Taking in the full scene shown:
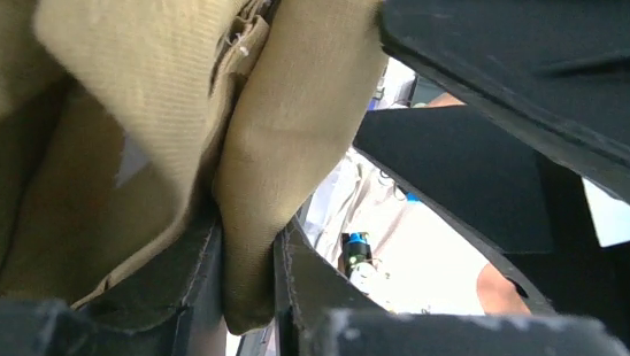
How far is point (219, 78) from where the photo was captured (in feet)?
0.332

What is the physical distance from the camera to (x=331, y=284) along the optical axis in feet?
0.282

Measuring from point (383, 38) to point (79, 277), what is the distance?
0.085 metres

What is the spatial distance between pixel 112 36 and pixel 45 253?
57 millimetres

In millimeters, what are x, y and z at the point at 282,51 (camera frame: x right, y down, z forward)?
(-8, -29, 113)

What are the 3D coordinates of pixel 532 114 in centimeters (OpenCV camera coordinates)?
(4.3, -1.3, 10.1)

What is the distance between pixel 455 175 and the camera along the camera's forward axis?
17.3 cm

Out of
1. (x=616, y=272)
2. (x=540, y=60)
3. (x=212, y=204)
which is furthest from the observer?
(x=616, y=272)

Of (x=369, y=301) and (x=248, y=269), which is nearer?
(x=369, y=301)

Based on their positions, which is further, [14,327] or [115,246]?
[115,246]

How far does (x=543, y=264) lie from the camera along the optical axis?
168 mm

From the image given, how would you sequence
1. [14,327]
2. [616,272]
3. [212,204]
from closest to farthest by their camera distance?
[14,327], [212,204], [616,272]

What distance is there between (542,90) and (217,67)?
0.066 meters

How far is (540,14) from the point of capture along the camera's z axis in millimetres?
107

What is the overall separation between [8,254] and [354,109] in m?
0.084

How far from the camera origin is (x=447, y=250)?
3.687ft

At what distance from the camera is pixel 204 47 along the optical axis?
80mm

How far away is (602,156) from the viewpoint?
9.7cm

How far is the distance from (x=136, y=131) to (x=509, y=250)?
0.132 meters

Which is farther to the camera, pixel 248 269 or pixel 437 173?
pixel 437 173

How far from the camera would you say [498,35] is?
106 millimetres

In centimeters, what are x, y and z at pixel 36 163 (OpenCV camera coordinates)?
(-5.8, -0.3, 9.8)

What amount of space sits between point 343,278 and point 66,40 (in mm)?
59
